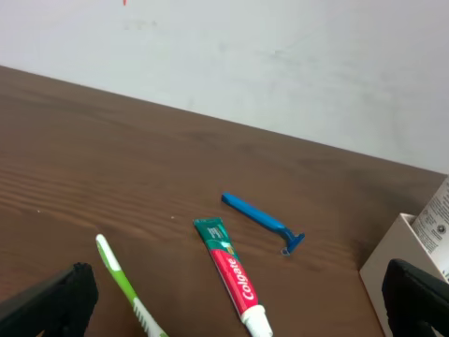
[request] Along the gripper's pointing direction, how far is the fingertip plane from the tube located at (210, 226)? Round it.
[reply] 20 cm
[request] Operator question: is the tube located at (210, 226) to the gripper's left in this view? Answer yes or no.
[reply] Yes
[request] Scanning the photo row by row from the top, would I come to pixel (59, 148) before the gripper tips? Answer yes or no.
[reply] Yes
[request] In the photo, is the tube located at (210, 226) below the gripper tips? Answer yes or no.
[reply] No
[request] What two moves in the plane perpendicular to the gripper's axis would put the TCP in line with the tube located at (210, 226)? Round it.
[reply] Left 2 cm, down 13 cm
